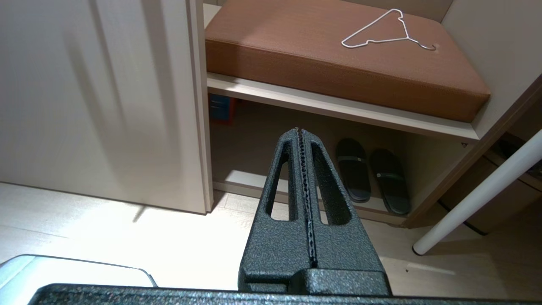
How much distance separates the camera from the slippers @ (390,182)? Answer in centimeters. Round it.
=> around 92cm
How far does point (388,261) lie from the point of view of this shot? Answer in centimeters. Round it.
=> around 84cm
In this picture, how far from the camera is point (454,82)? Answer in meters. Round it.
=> around 0.61m
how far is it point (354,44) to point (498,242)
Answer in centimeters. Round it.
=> around 87cm
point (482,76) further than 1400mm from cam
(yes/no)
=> no
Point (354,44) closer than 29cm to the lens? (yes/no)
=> no
